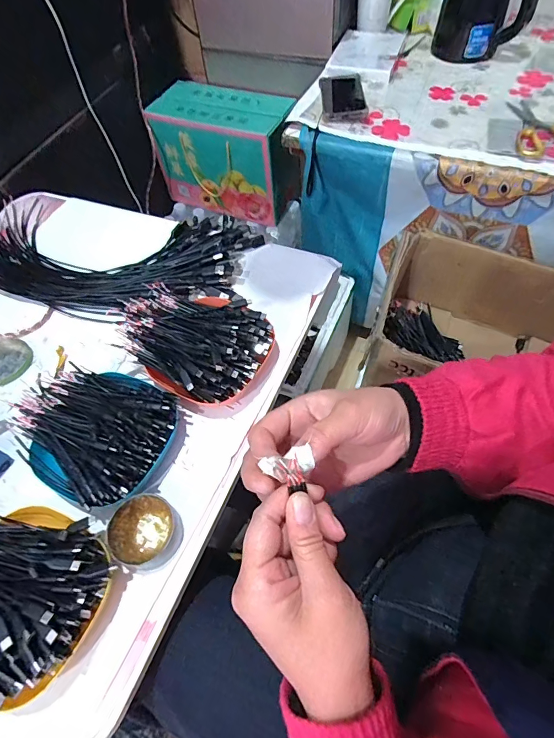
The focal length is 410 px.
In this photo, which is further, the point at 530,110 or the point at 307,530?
the point at 530,110

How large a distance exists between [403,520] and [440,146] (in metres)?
0.601

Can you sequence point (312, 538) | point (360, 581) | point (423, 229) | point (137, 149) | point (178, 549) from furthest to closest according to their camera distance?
point (137, 149)
point (423, 229)
point (360, 581)
point (178, 549)
point (312, 538)

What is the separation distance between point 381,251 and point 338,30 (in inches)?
17.75

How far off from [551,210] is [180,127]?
2.507 feet

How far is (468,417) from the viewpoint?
0.321 meters

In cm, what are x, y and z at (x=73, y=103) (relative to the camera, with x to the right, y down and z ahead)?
(-38.7, -50.4, 77.4)

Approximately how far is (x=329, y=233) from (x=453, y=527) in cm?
65.1

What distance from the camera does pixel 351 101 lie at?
2.702 feet

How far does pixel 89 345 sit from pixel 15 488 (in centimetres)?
19.1

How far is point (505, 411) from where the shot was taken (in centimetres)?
32.3

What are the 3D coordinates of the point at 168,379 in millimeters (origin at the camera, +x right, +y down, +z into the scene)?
(-118, 11, 441)

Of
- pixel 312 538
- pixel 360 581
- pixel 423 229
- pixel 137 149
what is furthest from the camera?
pixel 137 149

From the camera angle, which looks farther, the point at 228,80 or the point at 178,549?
the point at 228,80

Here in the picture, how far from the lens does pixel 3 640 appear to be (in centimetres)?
30.5

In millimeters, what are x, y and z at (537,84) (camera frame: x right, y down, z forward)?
(484, -528, 755)

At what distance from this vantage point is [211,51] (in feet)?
3.024

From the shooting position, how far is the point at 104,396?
440 millimetres

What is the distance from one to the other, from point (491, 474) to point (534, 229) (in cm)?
52.8

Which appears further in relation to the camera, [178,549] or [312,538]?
[178,549]

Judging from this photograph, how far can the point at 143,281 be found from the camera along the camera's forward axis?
1.833 ft

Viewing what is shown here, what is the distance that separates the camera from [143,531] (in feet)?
1.308

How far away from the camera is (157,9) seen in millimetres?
866
